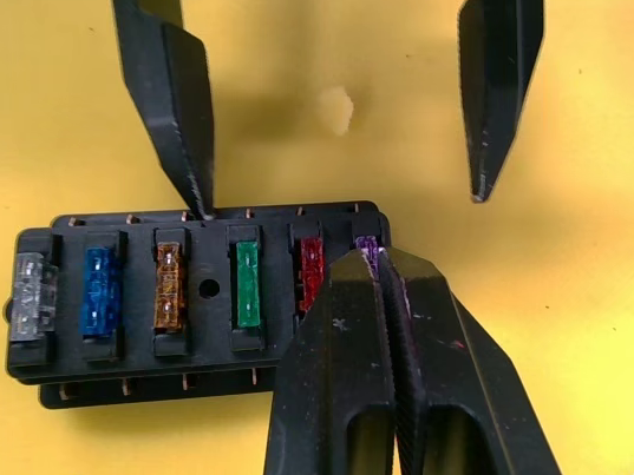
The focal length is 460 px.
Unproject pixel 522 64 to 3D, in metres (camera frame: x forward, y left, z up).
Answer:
(0.101, -0.047, 0.039)

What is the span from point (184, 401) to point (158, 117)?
0.073m

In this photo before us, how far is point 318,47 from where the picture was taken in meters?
0.149

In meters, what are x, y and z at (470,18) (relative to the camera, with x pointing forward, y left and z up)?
(0.110, -0.038, 0.054)

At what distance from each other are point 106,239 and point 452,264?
0.300ft

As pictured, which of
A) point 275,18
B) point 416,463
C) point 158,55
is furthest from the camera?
point 275,18

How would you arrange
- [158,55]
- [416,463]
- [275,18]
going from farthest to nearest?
[275,18] → [158,55] → [416,463]

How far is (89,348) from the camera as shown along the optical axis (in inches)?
4.16

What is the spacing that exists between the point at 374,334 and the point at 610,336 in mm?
93

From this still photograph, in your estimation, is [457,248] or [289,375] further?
[457,248]

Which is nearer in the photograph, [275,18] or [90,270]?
[90,270]

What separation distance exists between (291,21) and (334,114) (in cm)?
3.6

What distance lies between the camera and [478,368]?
6.3cm

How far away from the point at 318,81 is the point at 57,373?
108 mm

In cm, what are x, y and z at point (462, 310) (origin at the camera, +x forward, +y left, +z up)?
(7.3, -2.3, -1.2)

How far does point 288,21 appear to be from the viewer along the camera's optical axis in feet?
0.493

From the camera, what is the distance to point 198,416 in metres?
0.122

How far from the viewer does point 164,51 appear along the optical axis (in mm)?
106

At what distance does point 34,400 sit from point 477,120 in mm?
135

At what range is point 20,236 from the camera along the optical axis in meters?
0.115

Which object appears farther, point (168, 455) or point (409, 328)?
point (168, 455)

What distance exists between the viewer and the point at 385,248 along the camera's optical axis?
114 millimetres

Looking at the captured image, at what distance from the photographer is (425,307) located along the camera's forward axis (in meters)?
0.071
